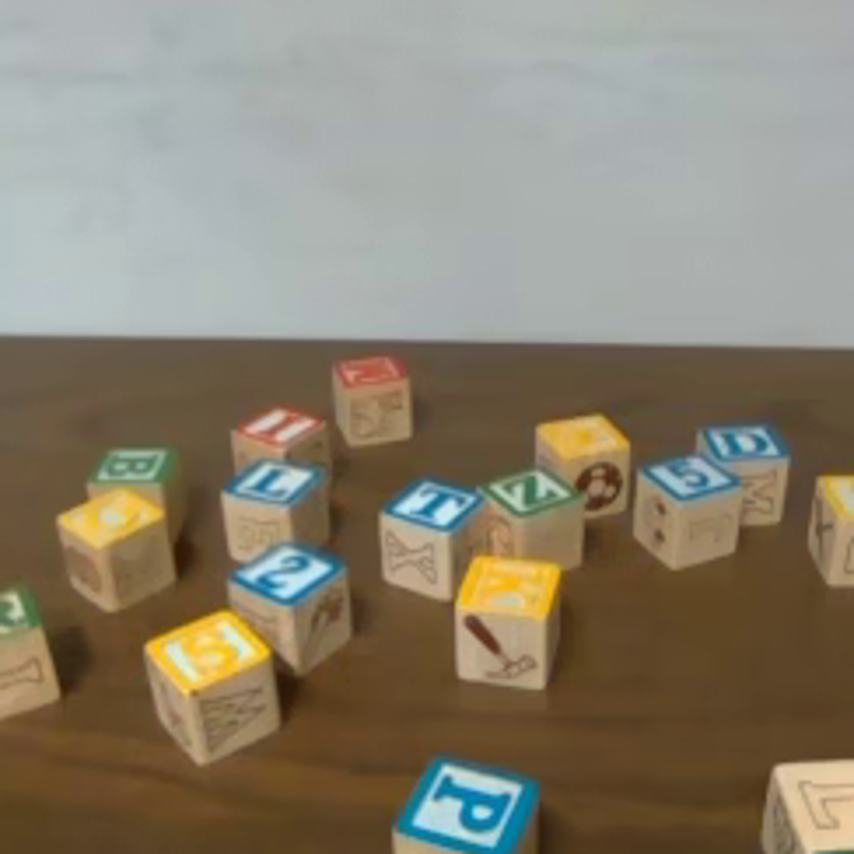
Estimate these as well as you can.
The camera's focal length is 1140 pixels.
How far from the yellow-faced cube at (208,663) is the block at (467,831)? A rough figure will do.
103 mm
Teleop here, how wide is the yellow-faced cube at (208,663) so I can set the jaws? A rough figure will do.
38 mm
